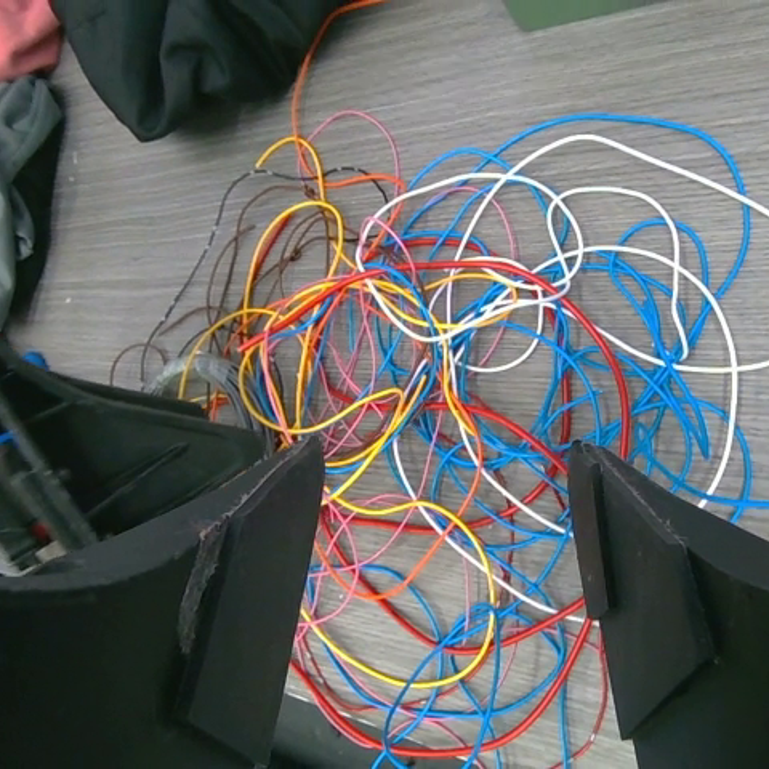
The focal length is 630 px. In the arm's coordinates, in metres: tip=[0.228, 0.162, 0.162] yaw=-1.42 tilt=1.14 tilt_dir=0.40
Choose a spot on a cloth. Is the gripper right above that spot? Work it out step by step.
Cloth: pixel (161, 60)
Spot straight below the gripper: (605, 484)
Offset right in the image ~ -0.215 m
Offset up in the image ~ 0.232 m
Image right, in the arm's axes = (cos(yaw), sin(yaw)) = (cos(-1.42), sin(-1.42)) = (0.150, -0.989)
Image up, in the arm's axes = (-sin(yaw), cos(yaw)) = (0.989, 0.150)
Move = offset right * image right + offset up * image up = -0.215 * (0.150, -0.989) + 0.232 * (0.989, 0.150) = (0.197, 0.247) m
Goal = tip + move = (0.228, 0.162) + (0.197, 0.247) = (0.425, 0.409) m
Length of the move = sqrt(0.197**2 + 0.247**2) = 0.316 m
Lined up (within 0.02 m)? 0.316 >= 0.02, so no
